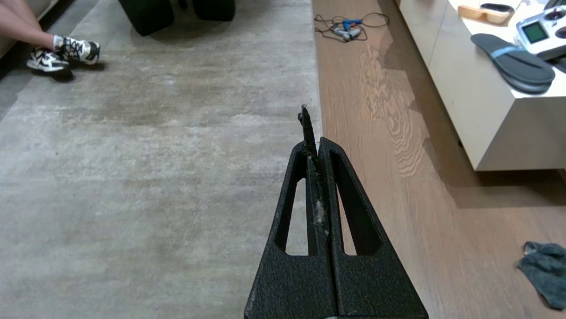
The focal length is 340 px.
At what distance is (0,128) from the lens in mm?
1495

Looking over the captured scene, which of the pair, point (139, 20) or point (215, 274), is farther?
point (139, 20)

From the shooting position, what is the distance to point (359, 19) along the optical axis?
1.986 m

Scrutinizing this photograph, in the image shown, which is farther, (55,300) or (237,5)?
(237,5)

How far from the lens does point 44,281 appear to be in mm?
1025

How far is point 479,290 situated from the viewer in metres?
0.937

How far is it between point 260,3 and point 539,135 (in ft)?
5.688

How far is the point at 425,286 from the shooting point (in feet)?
3.124

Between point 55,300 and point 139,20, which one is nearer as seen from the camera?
point 55,300

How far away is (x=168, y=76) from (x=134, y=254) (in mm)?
938

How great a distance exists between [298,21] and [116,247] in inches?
60.25

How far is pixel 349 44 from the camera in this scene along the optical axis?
5.942ft

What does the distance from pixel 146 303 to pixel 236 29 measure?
59.57 inches

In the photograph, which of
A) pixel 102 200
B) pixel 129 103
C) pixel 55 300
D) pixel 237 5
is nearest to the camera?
pixel 55 300

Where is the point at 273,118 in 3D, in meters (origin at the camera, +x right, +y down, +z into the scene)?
(-0.040, -0.171, 1.450)

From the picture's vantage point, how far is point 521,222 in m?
1.070

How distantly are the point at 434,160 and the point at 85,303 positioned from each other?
123.3 cm

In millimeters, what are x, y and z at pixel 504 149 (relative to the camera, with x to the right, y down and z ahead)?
(669, -29, 1020)

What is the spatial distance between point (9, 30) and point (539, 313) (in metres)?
2.271

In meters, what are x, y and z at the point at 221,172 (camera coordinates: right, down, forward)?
(-0.225, 0.046, 1.272)

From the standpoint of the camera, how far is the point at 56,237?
1.123 m

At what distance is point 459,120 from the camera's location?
1.178 m

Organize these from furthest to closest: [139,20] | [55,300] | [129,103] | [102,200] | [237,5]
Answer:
[237,5], [139,20], [129,103], [102,200], [55,300]
